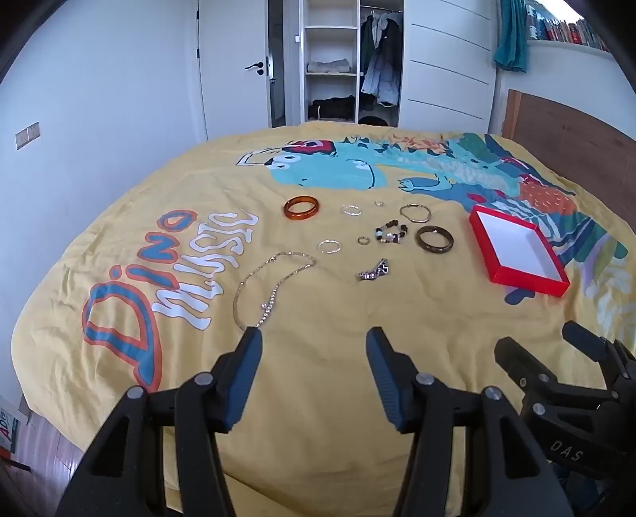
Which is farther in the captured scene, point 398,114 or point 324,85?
point 324,85

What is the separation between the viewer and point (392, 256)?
384 mm

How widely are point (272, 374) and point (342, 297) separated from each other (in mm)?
137

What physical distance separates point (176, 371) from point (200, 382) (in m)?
0.20

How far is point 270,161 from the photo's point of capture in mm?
717

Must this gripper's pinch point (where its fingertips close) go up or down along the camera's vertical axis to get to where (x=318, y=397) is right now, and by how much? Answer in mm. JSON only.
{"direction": "down", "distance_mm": 94}

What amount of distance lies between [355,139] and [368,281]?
783 millimetres

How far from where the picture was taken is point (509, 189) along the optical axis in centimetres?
62.7

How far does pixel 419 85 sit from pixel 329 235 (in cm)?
152.4

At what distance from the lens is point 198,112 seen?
185.0 cm

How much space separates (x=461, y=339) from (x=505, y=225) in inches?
14.60

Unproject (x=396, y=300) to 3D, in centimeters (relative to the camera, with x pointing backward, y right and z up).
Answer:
(-31.3, 10.9, -4.4)

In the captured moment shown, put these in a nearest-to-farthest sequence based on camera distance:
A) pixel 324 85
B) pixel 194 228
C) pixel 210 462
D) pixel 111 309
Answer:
pixel 210 462
pixel 111 309
pixel 194 228
pixel 324 85

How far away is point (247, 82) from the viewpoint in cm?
148.5

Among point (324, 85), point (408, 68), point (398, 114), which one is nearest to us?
point (408, 68)

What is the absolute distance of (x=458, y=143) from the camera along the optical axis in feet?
3.17

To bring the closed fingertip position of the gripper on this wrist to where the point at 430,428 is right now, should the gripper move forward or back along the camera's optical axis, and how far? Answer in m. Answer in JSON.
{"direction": "back", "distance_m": 0.079}

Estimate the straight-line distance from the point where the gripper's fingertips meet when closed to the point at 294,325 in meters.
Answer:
0.16

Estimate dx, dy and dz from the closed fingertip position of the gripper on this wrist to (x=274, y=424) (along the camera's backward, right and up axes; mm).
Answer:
(-66, -38, -115)

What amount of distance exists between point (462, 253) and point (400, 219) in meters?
0.15

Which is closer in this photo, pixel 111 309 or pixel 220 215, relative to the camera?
pixel 111 309

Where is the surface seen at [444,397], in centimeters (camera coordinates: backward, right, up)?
(-6.3, 4.2, -4.2)

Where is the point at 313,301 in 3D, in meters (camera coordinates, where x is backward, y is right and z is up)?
(-0.313, -0.002, -0.044)

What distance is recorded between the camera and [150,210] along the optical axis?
51.7 cm

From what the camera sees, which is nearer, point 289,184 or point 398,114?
point 289,184

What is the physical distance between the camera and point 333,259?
1.246ft

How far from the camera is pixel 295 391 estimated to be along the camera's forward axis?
0.22 metres
